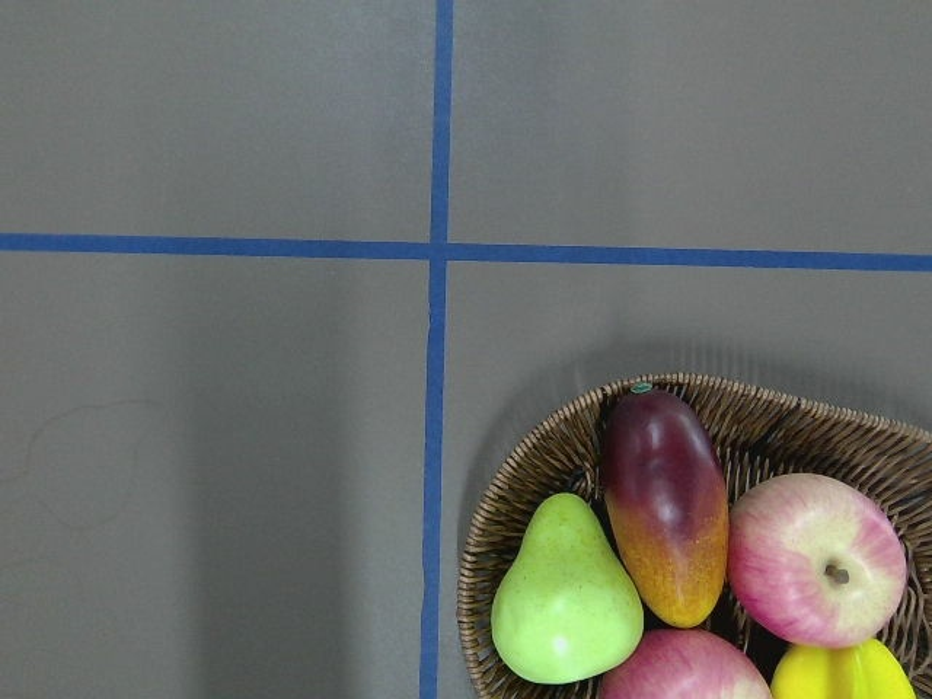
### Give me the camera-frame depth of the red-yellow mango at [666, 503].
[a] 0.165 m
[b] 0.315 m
b

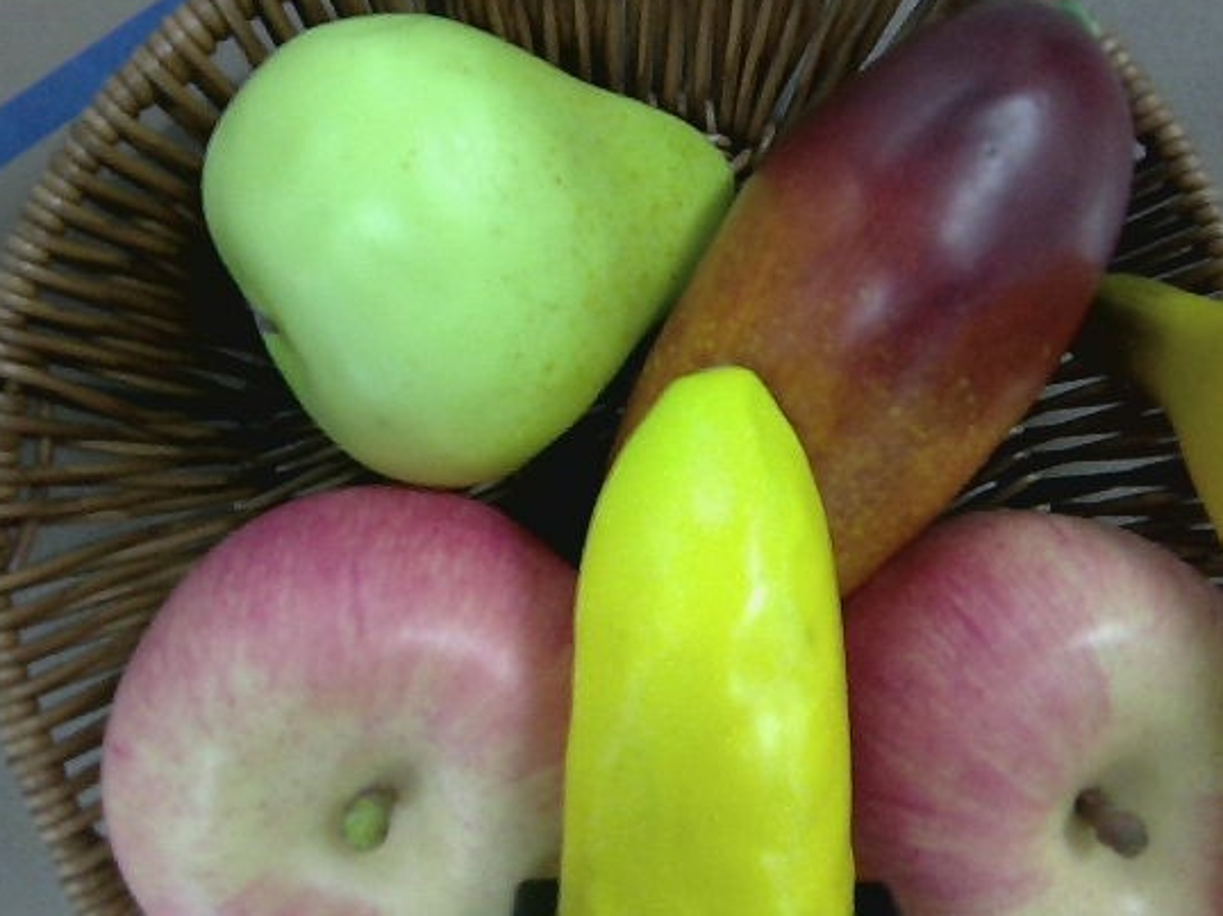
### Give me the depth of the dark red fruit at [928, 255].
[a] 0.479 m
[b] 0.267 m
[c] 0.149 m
c

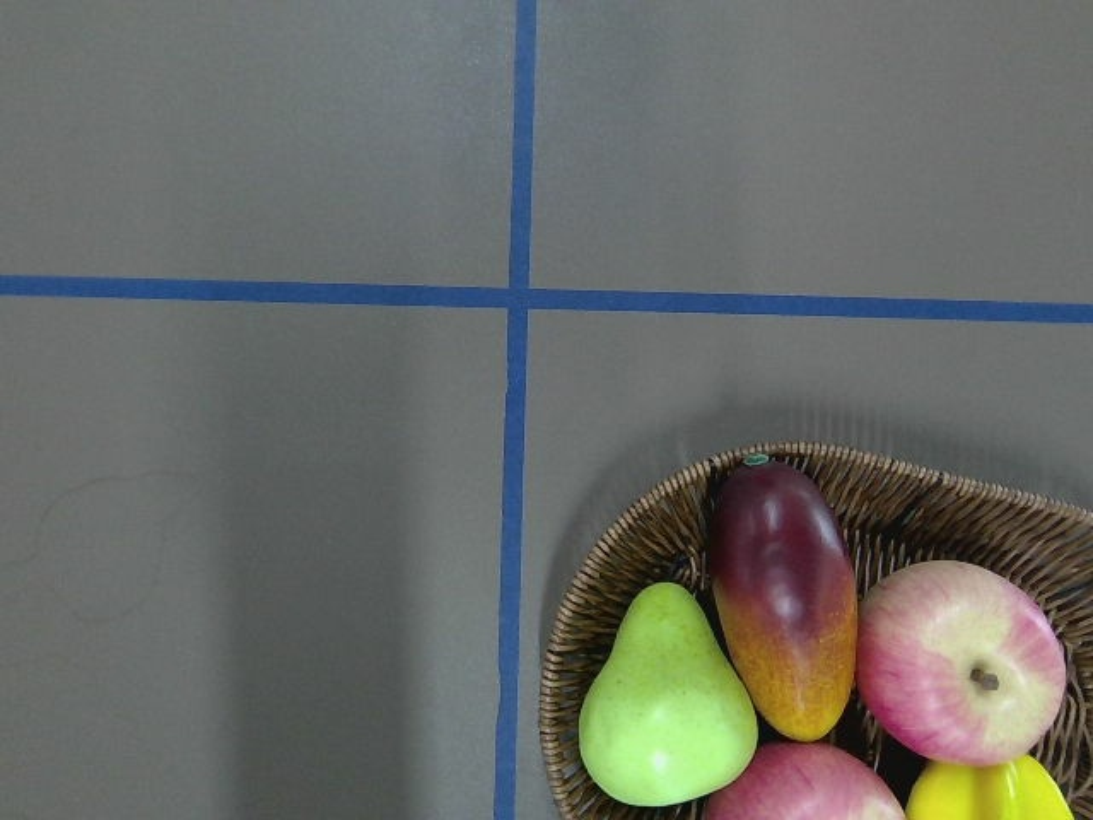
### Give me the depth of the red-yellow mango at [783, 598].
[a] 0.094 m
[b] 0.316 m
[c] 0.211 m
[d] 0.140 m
b

